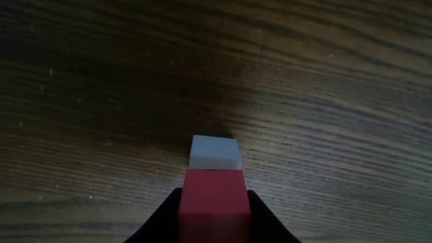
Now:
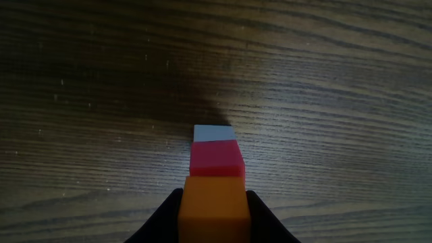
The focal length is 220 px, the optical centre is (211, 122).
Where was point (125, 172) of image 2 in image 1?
[112, 180]
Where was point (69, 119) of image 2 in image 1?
[55, 114]
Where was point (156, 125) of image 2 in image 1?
[151, 130]
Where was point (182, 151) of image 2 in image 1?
[177, 162]
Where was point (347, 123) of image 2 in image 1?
[367, 150]
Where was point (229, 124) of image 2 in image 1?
[233, 137]
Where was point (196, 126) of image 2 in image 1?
[195, 136]
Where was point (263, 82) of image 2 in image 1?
[276, 93]
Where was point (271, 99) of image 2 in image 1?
[283, 114]
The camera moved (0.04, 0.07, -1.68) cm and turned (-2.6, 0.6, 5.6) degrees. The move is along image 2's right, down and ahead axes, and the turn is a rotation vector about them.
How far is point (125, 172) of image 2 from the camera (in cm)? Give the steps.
In image 1: (112, 180)
Lens distortion: small
Corrected for the turn = (112, 180) rotated by (2.6, -0.6, -5.6) degrees = (116, 179)
Disparity in x = 116 - 125 = -9 px, too small to triangulate
Estimated depth ≈ 15.6 cm
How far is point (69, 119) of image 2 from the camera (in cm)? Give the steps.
In image 1: (55, 114)
Lens distortion: small
Corrected for the turn = (55, 114) rotated by (2.6, -0.6, -5.6) degrees = (51, 119)
Disparity in x = 51 - 69 = -18 px
Pixels from centre = 51 - 211 = -160 px
Depth = (focal length · move right - pixels from centre · move ahead) / disparity = (220 · 0.04 - (-160) · (-1.68)) / (-18) = (8.8 - 268.8) / (-18) = -260 / (-18) = 14.4 cm
